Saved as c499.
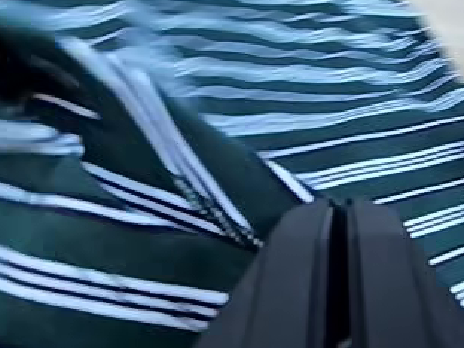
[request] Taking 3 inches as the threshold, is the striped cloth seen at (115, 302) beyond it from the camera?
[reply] yes
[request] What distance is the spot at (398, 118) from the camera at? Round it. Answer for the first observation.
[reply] 10 inches
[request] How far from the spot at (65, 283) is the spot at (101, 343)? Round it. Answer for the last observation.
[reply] 1 inch
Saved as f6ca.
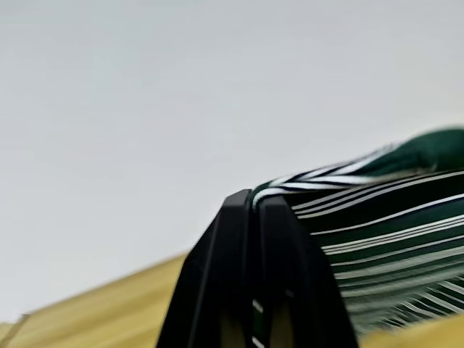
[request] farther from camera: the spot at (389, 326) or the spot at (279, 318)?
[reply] the spot at (389, 326)
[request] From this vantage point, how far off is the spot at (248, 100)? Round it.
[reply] 17 inches
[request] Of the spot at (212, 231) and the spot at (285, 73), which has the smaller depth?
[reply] the spot at (212, 231)
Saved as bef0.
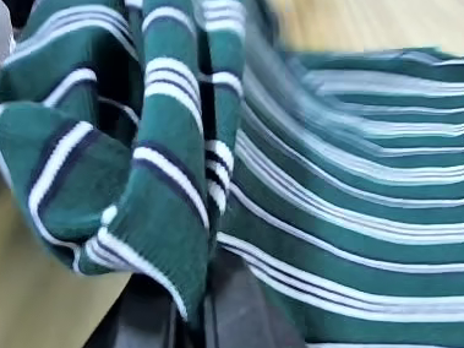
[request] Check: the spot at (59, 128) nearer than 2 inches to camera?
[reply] no
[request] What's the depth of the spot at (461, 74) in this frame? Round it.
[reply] 10 inches
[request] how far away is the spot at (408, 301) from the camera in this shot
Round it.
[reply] 5 inches
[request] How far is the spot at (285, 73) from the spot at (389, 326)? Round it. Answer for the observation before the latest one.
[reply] 16 inches
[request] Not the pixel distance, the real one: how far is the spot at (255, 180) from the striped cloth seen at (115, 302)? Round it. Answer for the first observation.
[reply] 3 inches
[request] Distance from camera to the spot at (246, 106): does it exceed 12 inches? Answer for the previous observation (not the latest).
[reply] yes
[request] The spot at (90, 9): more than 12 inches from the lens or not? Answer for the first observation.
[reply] no
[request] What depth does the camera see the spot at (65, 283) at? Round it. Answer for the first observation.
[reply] 6 inches
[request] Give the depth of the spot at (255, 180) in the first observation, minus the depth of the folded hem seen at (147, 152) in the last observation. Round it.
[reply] 5 inches
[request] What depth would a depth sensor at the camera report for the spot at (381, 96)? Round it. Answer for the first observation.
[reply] 10 inches
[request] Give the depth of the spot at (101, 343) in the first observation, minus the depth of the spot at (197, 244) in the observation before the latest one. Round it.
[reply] 3 inches
